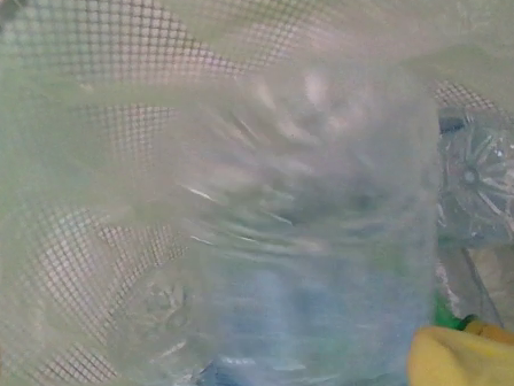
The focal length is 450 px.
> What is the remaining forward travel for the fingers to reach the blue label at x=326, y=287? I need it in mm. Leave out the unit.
46
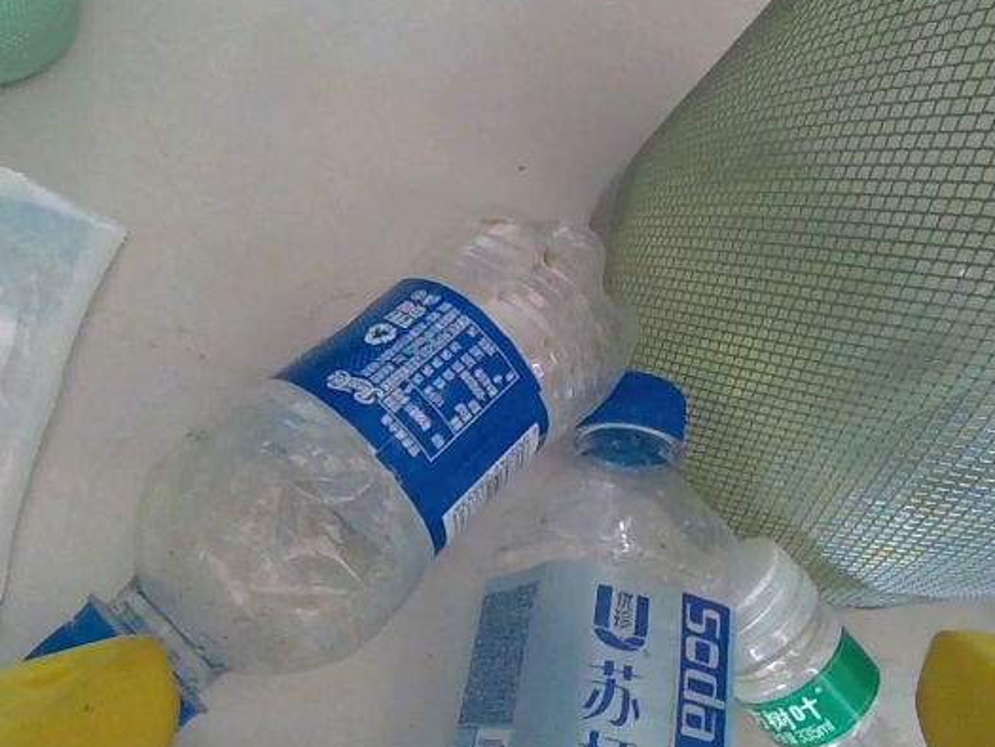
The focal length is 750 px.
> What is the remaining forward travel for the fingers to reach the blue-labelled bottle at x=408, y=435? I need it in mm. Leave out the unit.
65
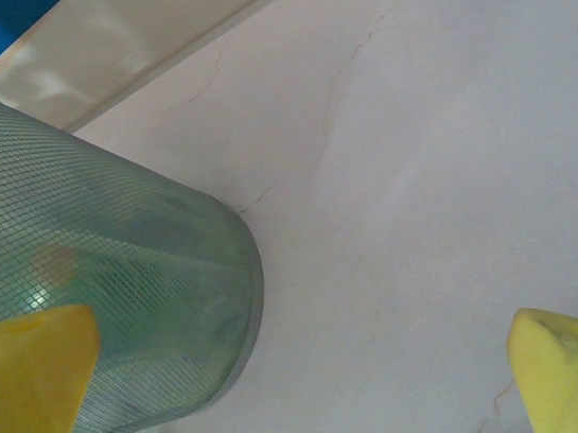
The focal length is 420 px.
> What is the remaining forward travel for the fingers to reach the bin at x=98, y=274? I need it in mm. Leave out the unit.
116
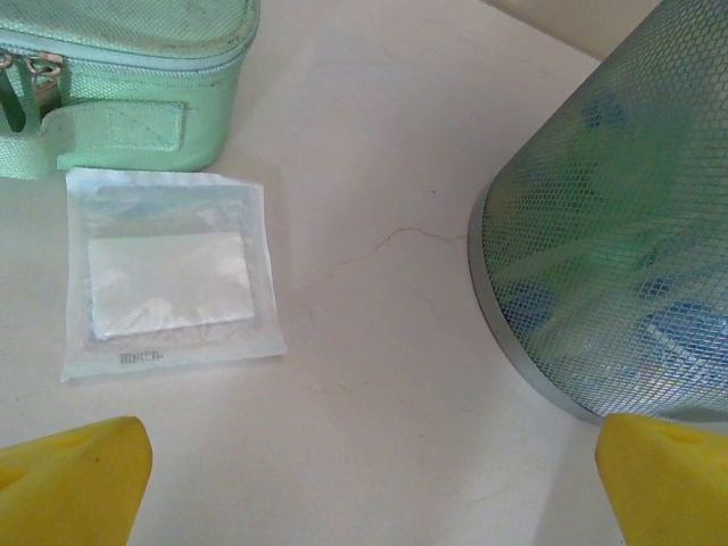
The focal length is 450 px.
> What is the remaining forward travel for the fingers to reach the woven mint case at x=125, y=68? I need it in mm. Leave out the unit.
118
